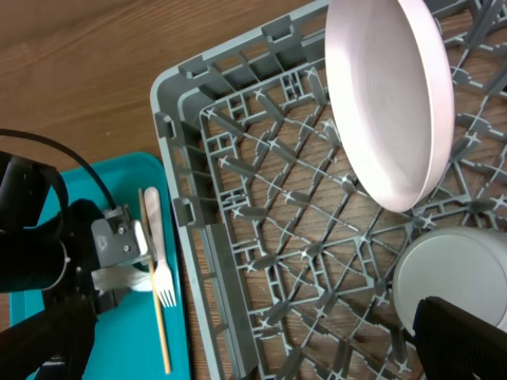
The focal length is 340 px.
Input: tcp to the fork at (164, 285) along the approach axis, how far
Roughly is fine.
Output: around 27 centimeters
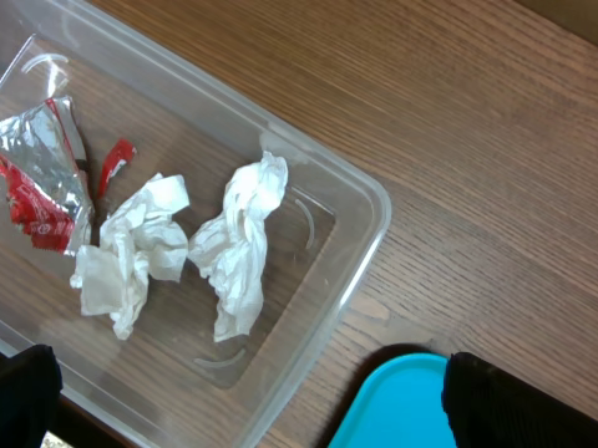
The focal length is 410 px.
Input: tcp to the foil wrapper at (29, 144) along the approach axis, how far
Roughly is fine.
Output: around 24 centimeters
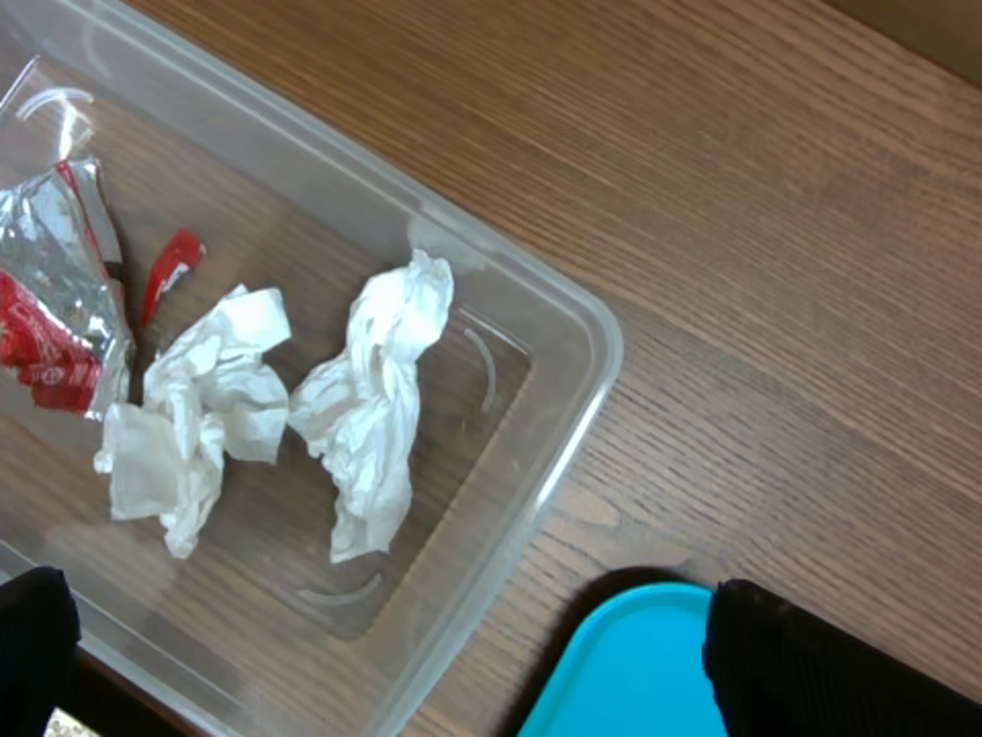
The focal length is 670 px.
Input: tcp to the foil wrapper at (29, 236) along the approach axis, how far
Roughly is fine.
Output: around 23 centimeters
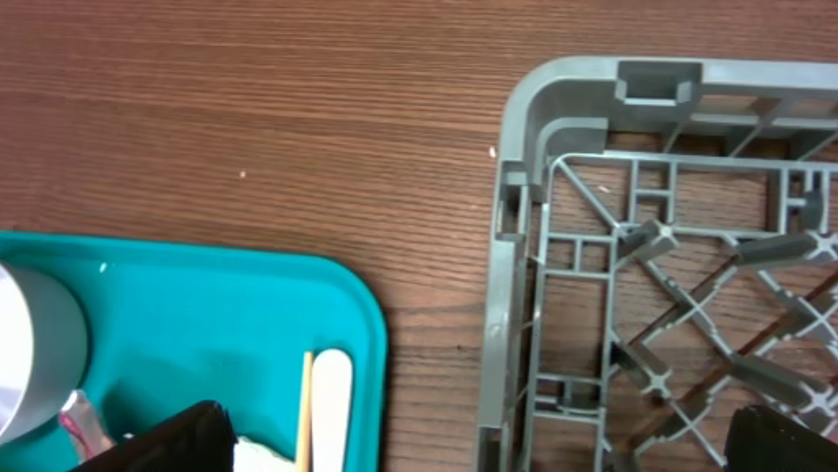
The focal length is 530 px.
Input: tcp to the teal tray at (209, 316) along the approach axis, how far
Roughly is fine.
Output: around 19 centimeters
